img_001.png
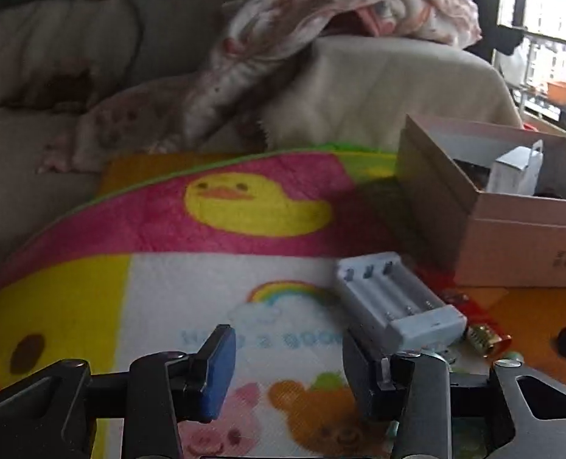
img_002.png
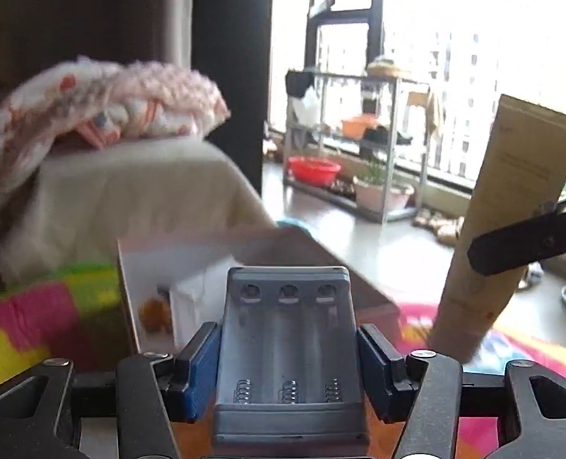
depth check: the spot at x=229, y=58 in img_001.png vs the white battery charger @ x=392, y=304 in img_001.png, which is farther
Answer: I think the spot at x=229, y=58 in img_001.png.
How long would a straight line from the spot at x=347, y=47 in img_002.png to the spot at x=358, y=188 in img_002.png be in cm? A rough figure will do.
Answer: I'd say 109 cm.
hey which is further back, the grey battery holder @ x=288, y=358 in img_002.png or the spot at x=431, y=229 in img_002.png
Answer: The spot at x=431, y=229 in img_002.png is the farther one.
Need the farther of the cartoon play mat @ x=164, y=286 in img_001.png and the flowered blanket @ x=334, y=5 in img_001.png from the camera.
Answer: I think the flowered blanket.
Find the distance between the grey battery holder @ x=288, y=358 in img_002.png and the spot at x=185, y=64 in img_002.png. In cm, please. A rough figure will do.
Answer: Looks like 84 cm.
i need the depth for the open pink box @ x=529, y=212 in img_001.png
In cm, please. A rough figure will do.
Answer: Estimated at 26 cm.
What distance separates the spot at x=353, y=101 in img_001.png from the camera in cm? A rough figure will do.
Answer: Somewhere near 51 cm.
